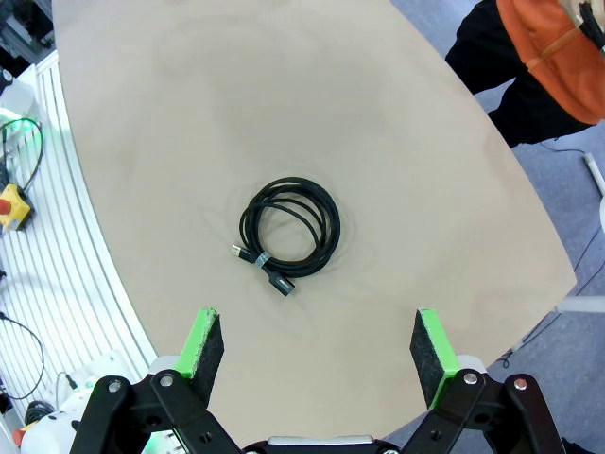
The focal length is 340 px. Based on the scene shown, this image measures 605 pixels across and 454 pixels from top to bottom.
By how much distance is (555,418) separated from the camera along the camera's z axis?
3.816ft

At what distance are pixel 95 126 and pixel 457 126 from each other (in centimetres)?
57.9

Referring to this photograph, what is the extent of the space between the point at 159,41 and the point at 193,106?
0.569 feet

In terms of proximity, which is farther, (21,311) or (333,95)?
(21,311)

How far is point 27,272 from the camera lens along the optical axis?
0.600 meters

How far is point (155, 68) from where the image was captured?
0.498m

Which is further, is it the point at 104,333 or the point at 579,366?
the point at 579,366

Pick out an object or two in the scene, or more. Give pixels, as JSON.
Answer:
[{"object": "pale tie", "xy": [265, 258]}, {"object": "loose cable", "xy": [288, 227]}]

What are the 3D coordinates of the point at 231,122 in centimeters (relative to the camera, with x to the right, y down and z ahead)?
(-10.5, -16.2, 47.7)

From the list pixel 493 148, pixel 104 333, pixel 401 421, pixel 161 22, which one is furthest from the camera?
pixel 104 333

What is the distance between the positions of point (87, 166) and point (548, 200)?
1.724m

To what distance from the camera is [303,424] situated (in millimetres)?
411

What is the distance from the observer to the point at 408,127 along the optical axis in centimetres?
47.0

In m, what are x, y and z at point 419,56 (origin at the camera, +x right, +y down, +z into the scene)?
(0.188, -0.289, 0.490)

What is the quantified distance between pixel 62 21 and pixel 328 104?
2.171 feet

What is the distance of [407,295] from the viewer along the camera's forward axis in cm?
43.5

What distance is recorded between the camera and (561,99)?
0.552 metres

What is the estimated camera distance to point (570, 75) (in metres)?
0.481
